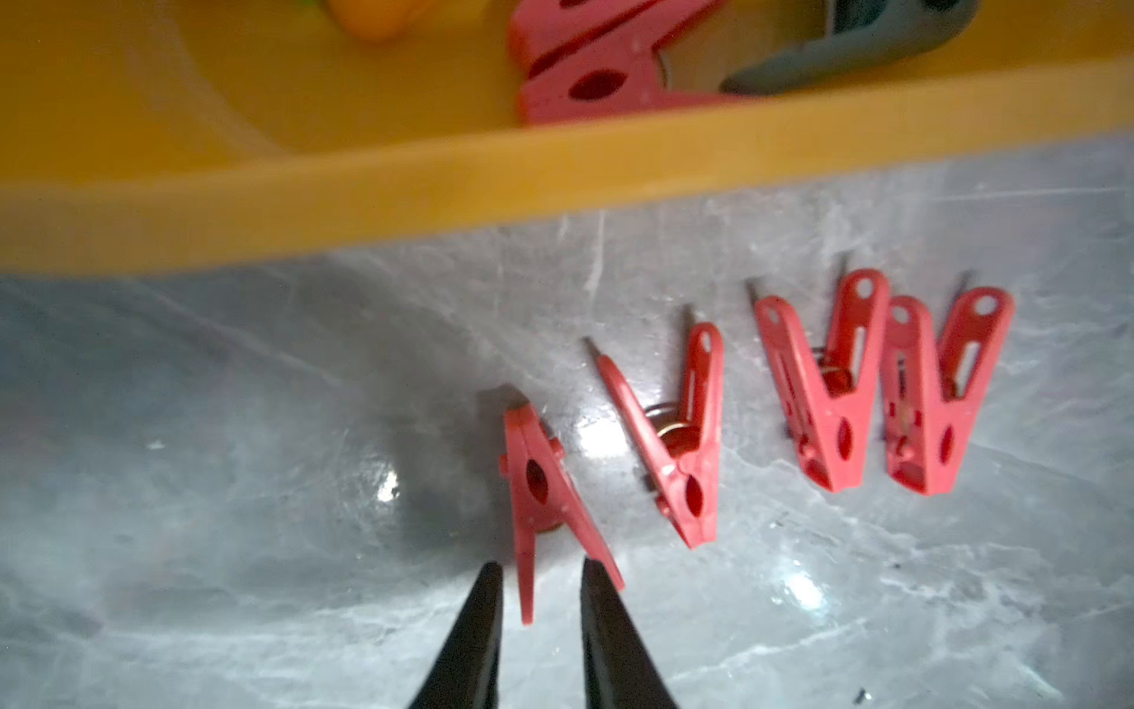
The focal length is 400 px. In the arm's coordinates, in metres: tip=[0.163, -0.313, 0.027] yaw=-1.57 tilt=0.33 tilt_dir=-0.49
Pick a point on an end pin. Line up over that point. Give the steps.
End pin: pixel (534, 485)
Going straight down, the gripper lands at: (540, 537)
Offset right in the picture ≈ -0.002 m
Offset up in the picture ≈ 0.019 m
Picture right, in the arm's axes = (cos(yaw), sin(yaw)) = (cos(-1.57), sin(-1.57)) = (0.001, -1.000)
Picture up, in the arm's axes = (-sin(yaw), cos(yaw)) = (1.000, 0.001)
Move = offset right × picture right + offset up × picture up = -0.002 × (0.001, -1.000) + 0.019 × (1.000, 0.001) = (0.019, 0.002) m
New position = tip + move = (0.163, -0.313) + (0.019, 0.002) = (0.182, -0.311) m
Distance to move = √(0.019² + 0.002²) = 0.019 m
Already lined up (within 0.02 m)? 0.019 < 0.02, so yes
